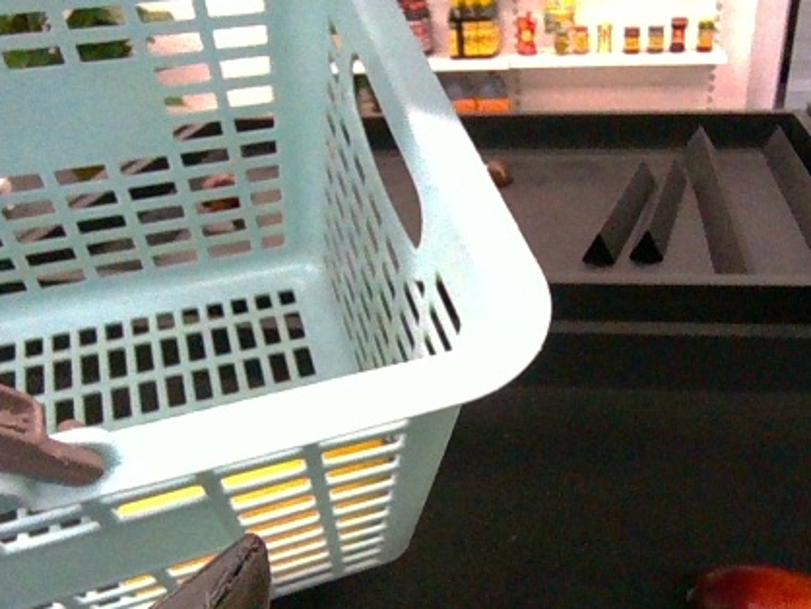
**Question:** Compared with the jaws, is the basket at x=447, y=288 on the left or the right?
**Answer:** Left.

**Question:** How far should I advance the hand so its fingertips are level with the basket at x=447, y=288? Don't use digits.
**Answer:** Six inches.

